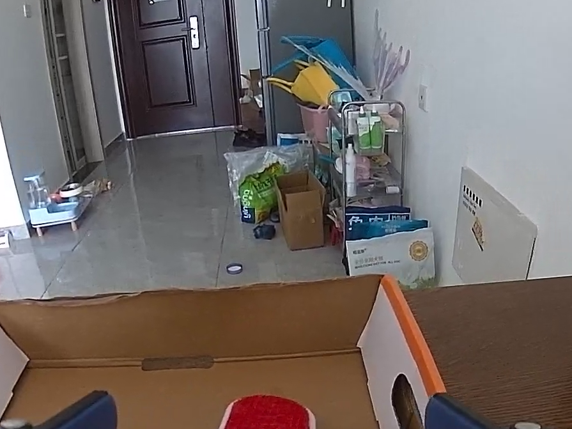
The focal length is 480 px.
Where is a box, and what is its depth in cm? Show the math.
Pixel: (301, 193)
Edge pixels: (279, 212), (323, 208)
Size in the image = sqrt((323 - 279)**2 + (212 - 208)**2) = 44 px
True size ~ 19.8 cm
Depth = focal length * true size / size in the image = 480 * 19.8 / 44 = 216.0 cm
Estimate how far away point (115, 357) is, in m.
0.368
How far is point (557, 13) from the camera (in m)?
0.678
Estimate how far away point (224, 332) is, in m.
0.357
